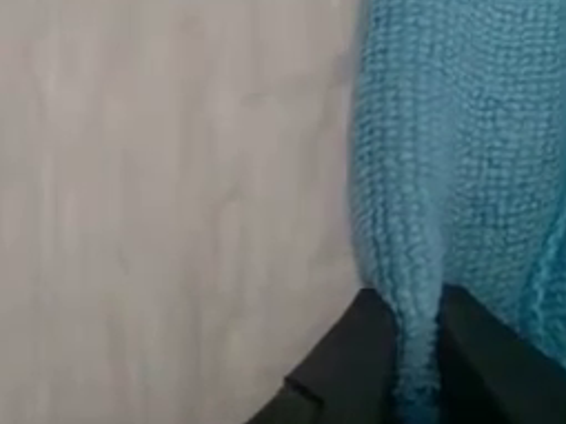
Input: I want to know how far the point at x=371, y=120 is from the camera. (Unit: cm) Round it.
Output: About 11 centimetres
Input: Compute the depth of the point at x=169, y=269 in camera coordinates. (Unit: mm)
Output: About 120 millimetres
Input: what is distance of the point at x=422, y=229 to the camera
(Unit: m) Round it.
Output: About 0.10 metres
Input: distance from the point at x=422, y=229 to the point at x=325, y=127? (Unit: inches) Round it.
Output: About 1 inch
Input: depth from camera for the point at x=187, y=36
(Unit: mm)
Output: About 124 millimetres
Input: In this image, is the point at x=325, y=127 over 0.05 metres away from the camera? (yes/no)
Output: Yes
